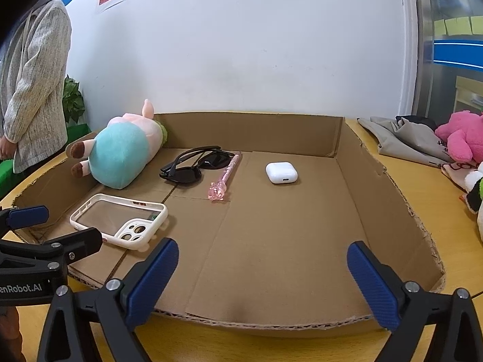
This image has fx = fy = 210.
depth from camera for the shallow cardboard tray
Depth: 0.246 m.
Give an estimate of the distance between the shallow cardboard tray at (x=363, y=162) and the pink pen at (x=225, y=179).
That's roughly 0.194 m.
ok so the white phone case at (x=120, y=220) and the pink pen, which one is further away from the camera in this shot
The pink pen.
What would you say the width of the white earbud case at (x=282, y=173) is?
Probably around 0.045 m.
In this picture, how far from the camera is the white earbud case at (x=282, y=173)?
That's 0.305 m.
